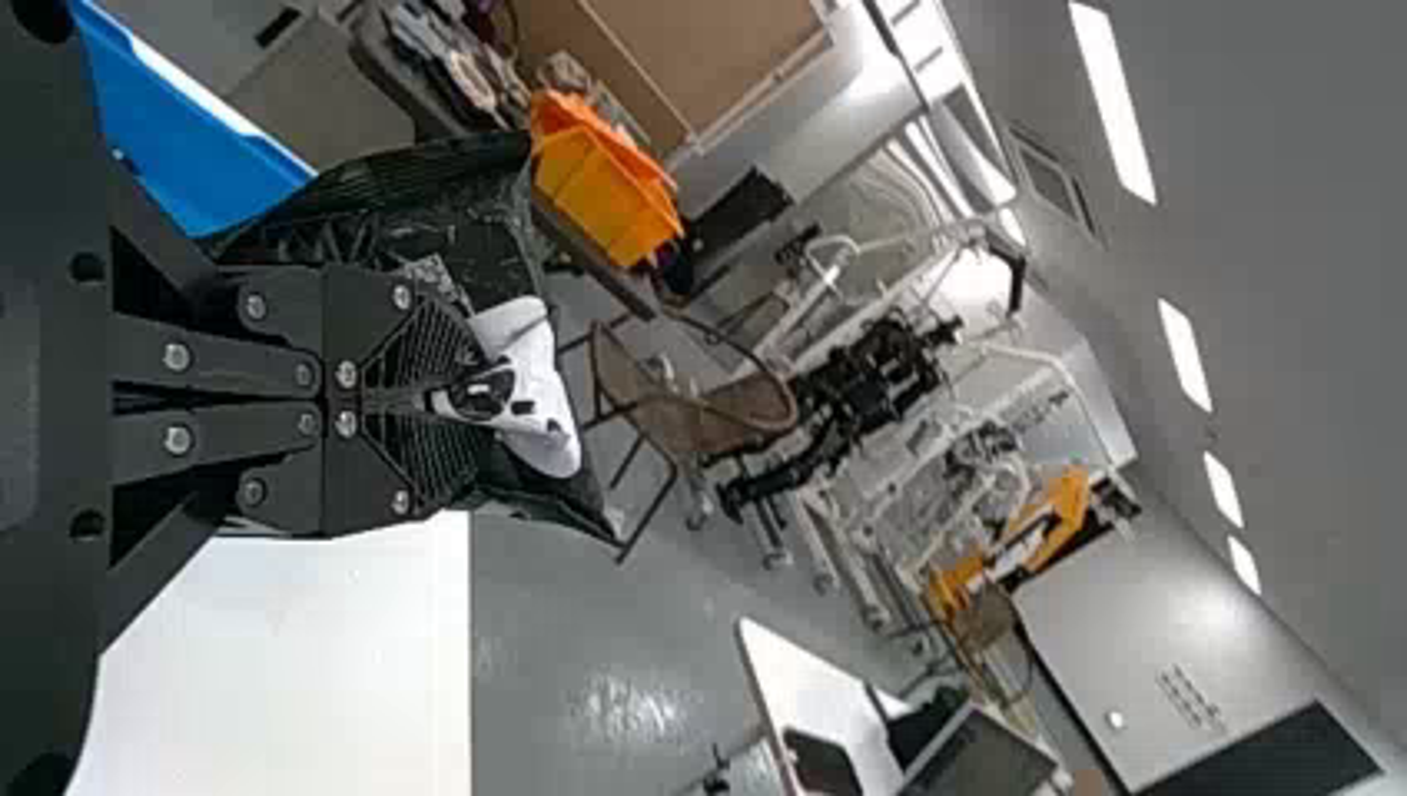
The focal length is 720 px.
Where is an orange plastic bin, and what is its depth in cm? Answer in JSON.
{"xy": [598, 197], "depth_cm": 146.8}
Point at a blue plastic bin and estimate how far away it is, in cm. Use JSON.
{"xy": [177, 124], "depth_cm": 49.9}
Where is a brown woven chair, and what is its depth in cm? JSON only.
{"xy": [721, 416], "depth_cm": 196.6}
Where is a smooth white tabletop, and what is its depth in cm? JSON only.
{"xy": [316, 661], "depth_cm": 39.6}
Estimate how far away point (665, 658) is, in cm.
225.0
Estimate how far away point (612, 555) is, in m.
2.385
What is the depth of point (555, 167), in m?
1.413
